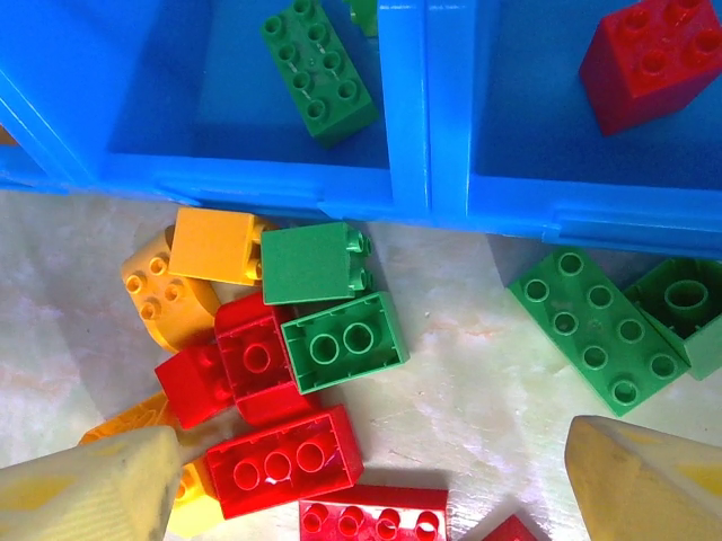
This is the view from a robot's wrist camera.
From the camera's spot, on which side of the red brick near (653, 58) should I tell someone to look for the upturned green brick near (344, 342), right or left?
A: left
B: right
A
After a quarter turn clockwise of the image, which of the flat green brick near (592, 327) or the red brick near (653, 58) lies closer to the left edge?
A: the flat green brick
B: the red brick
A
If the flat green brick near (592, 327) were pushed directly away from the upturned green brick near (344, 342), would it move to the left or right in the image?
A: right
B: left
A
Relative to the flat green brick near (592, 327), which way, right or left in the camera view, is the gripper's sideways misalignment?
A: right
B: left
B
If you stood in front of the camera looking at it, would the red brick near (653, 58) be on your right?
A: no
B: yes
A
